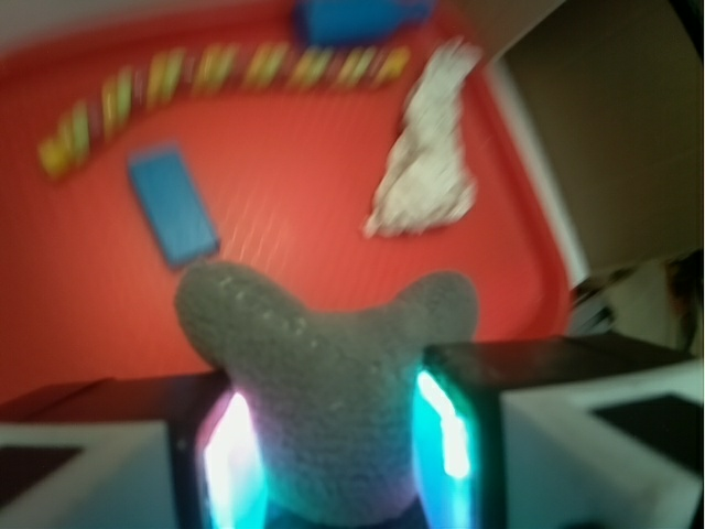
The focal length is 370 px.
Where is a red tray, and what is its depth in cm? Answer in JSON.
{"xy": [297, 252], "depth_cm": 21.1}
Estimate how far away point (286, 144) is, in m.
0.212
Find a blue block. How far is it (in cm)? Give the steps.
Pixel: (171, 205)
Opposite edges: (146, 217), (199, 193)
Apparent size = sqrt((199 - 146)^2 + (217 - 193)^2) = 58 px
Physical size: about 2.8 cm
Depth = focal length * physical size / apparent size = 370 * 2.8 / 58 = 17.9 cm
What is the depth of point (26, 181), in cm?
16.8
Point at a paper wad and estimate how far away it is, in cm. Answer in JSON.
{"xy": [429, 155], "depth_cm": 22.4}
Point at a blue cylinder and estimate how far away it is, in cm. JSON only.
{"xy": [353, 19], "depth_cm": 21.4}
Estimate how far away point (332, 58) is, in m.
0.221
